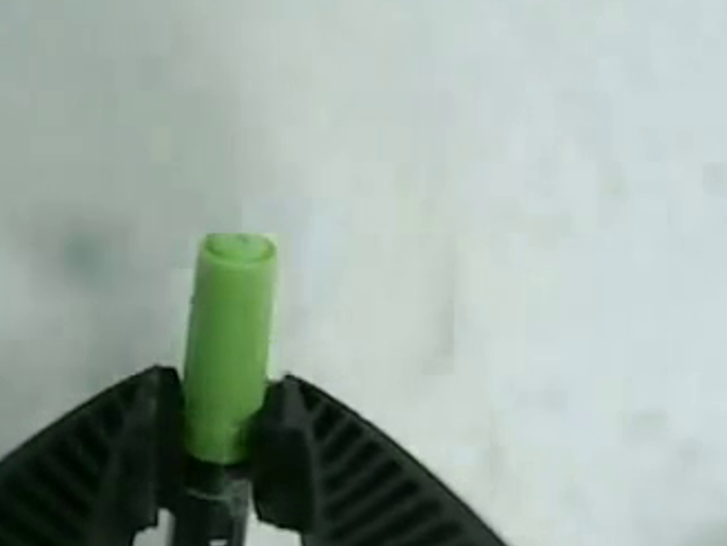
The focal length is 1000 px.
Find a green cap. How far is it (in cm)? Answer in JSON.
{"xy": [233, 318], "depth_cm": 12.8}
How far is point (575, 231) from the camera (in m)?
0.157
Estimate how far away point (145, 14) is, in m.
0.150
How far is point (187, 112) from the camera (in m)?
0.153
